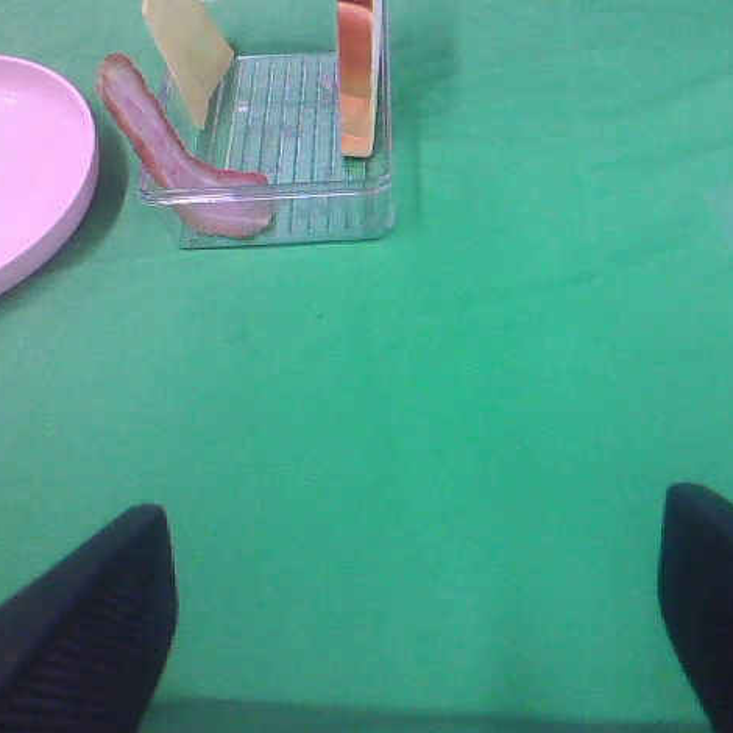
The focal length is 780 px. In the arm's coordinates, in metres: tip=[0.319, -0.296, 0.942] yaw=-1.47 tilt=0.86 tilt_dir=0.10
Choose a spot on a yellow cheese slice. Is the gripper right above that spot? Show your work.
Yellow cheese slice: pixel (197, 55)
Going straight down, the gripper lands at: (388, 685)
Gap right in the picture ≈ -0.116 m
Gap up in the picture ≈ 0.356 m
Picture right, in the arm's axes = (cos(yaw), sin(yaw)) = (cos(-1.47), sin(-1.47)) = (0.101, -0.995)
Picture up, in the arm's axes = (-sin(yaw), cos(yaw)) = (0.995, 0.101)
Move = gap right * picture right + gap up * picture up = -0.116 * (0.101, -0.995) + 0.356 * (0.995, 0.101) = (0.343, 0.151) m
Goal = tip + move = (0.319, -0.296) + (0.343, 0.151) = (0.662, -0.145) m
Distance to move = sqrt(0.343^2 + 0.151^2) = 0.375 m
Lined up (within 0.02 m)? 0.375 >= 0.02, so no
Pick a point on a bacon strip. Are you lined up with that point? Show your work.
Bacon strip: pixel (120, 86)
Going straight down, the gripper lands at: (388, 685)
Gap right in the picture ≈ -0.131 m
Gap up in the picture ≈ 0.266 m
Picture right, in the arm's axes = (cos(yaw), sin(yaw)) = (cos(-1.47), sin(-1.47)) = (0.101, -0.995)
Picture up, in the arm's axes = (-sin(yaw), cos(yaw)) = (0.995, 0.101)
Move = gap right * picture right + gap up * picture up = -0.131 * (0.101, -0.995) + 0.266 * (0.995, 0.101) = (0.251, 0.157) m
Goal = tip + move = (0.319, -0.296) + (0.251, 0.157) = (0.570, -0.139) m
Distance to move = sqrt(0.251^2 + 0.157^2) = 0.296 m
Lined up (within 0.02 m)? 0.296 >= 0.02, so no
